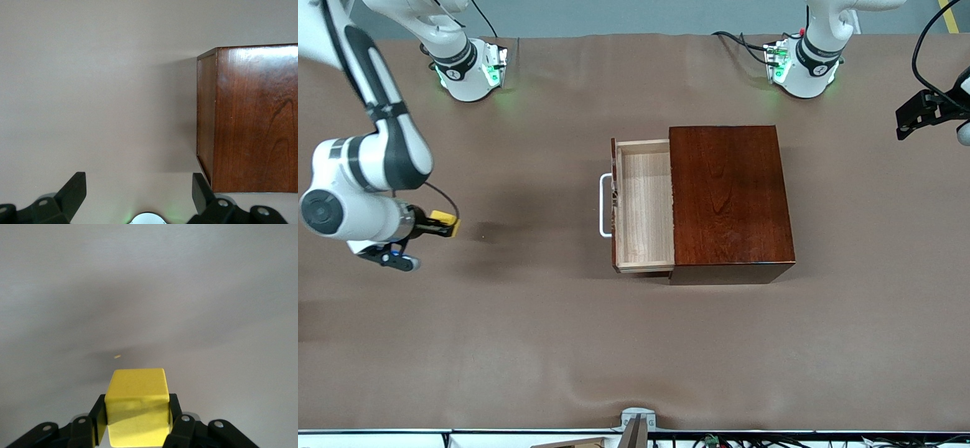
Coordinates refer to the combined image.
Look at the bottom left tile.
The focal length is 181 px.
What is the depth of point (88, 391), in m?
0.319
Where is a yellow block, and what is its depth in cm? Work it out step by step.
Pixel: (138, 406)
Opposite edges: (105, 409), (170, 406)
Span in pixels = sqrt((170 - 105)^2 + (409 - 406)^2) = 65 px
Real span: about 5.0 cm
Distance = focal length * real span / span in pixels = 181 * 5.0 / 65 = 13.9 cm
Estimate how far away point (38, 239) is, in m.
0.226
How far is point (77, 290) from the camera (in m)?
0.253
